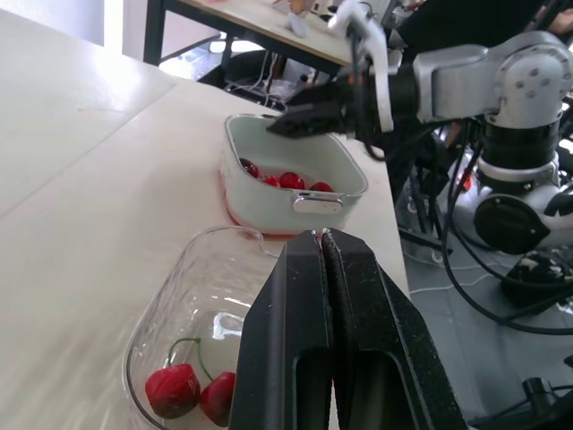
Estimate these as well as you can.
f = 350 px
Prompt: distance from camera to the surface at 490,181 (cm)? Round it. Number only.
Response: 33

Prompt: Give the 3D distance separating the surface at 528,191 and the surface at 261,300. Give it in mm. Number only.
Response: 341

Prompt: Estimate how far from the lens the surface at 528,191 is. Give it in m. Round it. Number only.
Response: 0.32

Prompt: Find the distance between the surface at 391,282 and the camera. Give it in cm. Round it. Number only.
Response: 7

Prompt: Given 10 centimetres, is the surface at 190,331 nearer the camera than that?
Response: No.

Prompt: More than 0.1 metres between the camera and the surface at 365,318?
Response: No.

